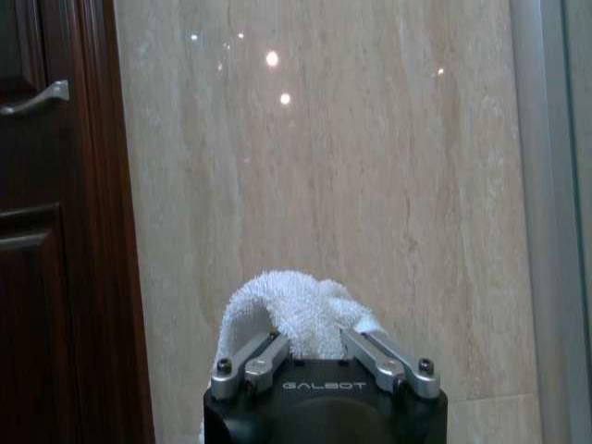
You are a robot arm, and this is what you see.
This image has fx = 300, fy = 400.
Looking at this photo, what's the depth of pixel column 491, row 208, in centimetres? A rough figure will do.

37 cm

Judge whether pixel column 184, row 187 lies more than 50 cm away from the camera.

no

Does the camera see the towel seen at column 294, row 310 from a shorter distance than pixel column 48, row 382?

yes

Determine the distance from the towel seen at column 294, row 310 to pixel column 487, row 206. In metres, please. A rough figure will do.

0.32 m

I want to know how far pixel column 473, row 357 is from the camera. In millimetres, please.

376 mm

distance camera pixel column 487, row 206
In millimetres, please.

372 mm

